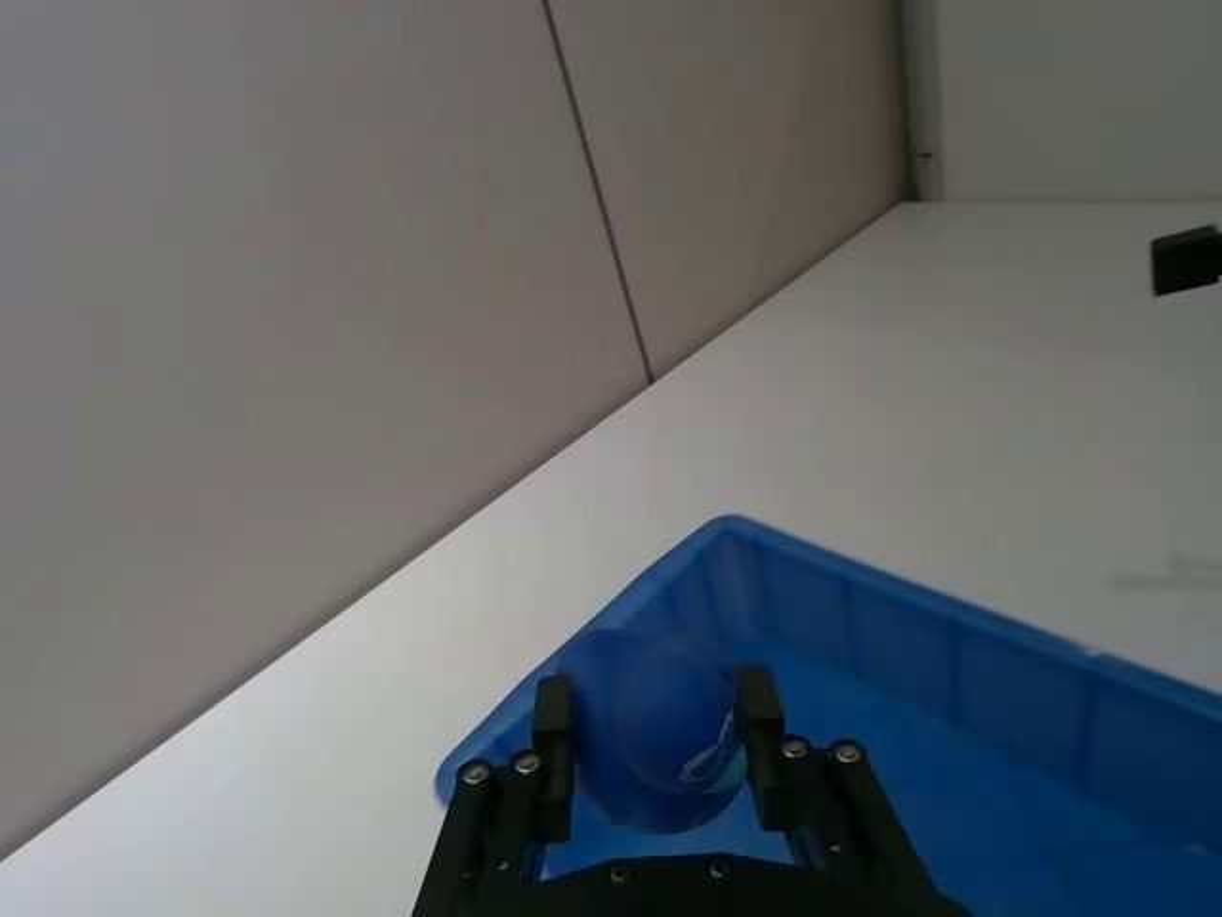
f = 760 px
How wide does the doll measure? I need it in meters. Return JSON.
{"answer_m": 0.032}

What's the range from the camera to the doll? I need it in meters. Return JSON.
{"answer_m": 0.148}

